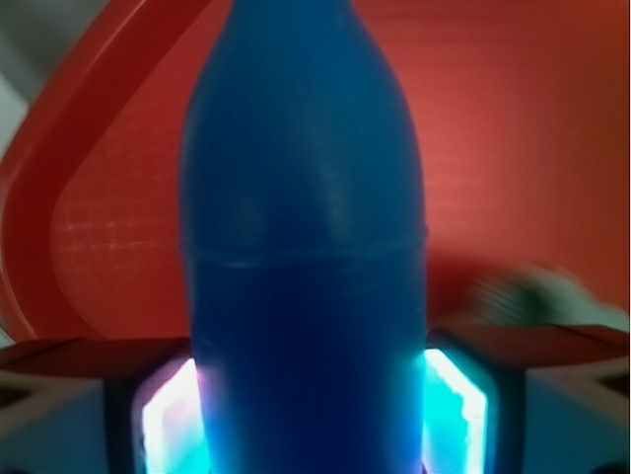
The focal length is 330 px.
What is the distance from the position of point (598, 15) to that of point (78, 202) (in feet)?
0.826

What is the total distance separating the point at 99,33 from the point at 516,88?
0.170 metres

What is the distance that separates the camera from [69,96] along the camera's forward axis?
116 millimetres

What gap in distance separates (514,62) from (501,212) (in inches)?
2.55

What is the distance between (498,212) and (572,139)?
4.9cm

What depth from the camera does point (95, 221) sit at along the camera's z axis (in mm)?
135

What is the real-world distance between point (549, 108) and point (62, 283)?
23.1 cm

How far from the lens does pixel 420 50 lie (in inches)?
5.09

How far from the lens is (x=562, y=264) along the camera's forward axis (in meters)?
0.144

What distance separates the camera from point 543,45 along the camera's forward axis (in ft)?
0.426

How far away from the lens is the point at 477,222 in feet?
0.462

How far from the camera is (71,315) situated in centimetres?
14.2

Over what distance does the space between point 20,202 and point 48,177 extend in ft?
0.055

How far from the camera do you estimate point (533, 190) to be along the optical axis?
0.457 ft

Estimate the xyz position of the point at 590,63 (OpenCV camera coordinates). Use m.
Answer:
(0.133, -0.082, 0.131)

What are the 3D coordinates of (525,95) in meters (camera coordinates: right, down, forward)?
(0.098, -0.063, 0.133)

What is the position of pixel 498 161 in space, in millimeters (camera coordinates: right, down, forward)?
(86, -35, 137)

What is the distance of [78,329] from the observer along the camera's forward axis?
142 mm
